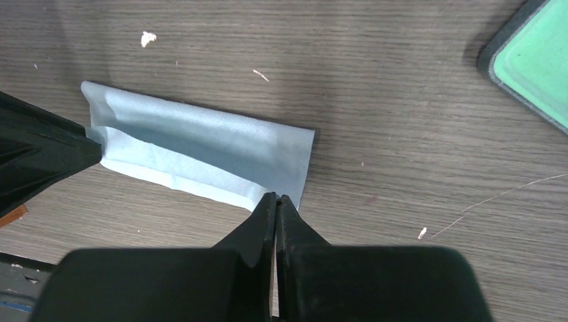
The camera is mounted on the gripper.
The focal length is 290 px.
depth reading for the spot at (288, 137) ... 16 centimeters
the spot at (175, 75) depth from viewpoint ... 16 centimeters
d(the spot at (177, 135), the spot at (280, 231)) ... 10 centimeters
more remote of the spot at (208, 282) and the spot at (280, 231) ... The spot at (280, 231)
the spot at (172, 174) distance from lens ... 18 centimeters
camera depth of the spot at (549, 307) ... 16 centimeters
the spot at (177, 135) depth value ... 17 centimeters
